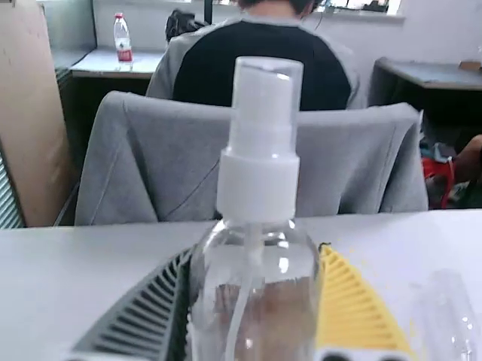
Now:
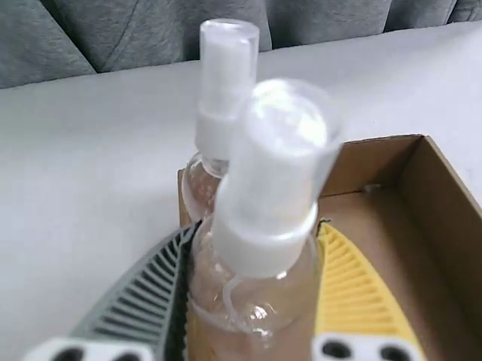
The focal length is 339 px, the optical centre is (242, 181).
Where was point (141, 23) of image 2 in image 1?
[195, 198]
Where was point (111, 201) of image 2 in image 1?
hidden
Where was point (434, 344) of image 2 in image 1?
out of view
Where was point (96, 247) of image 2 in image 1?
hidden
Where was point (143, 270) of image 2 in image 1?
on the gripper
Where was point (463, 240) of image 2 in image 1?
hidden
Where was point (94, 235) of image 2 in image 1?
hidden
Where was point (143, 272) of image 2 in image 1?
on the gripper
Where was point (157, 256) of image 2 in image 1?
on the gripper
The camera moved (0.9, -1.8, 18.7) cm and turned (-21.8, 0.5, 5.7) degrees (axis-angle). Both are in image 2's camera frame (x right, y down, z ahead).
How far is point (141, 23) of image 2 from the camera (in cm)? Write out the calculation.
Match in image 1: (195, 198)
Lens distortion: small
Corrected for the turn = (195, 198) rotated by (21.8, -0.5, -5.7) degrees = (185, 70)
Parallax in y = 70 - 23 = 47 px
Pixels from centre = 70 - 181 = -111 px
Depth = (focal length * move down - pixels from centre * move ahead) / parallax = (339 * (-1.8) - (-111) * 18.7) / 47 = (-610.2 - (-2075.7)) / 47 = 1465.5 / 47 = 31.2 cm
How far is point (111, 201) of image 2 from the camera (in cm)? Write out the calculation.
Match in image 1: hidden, so can't triangulate
Depth: about 26.3 cm
